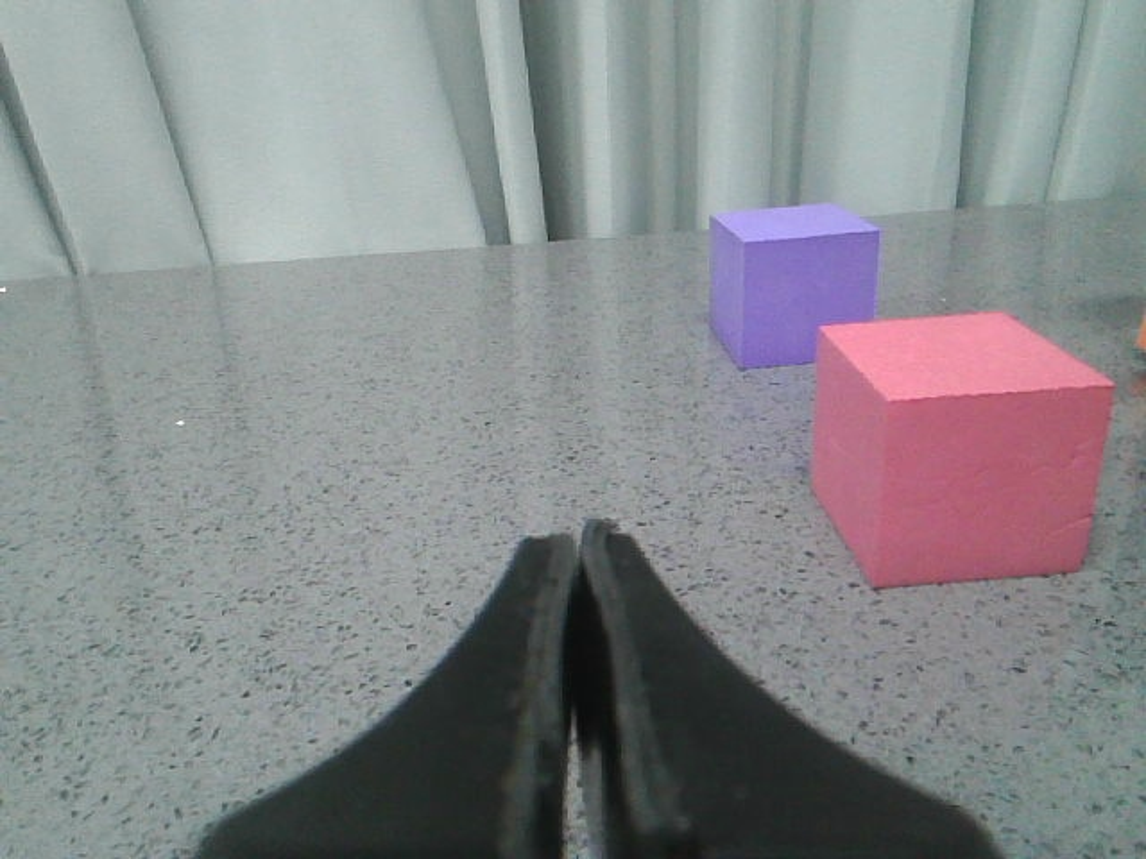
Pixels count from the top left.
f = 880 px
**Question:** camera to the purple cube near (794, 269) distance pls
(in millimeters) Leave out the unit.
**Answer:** 384

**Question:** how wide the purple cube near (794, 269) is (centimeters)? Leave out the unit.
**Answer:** 7.6

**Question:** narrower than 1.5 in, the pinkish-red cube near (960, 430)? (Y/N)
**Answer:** N

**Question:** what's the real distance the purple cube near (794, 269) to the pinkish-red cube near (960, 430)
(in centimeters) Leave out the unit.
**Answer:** 16.6

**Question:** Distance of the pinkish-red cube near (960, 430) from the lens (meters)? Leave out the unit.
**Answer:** 0.231

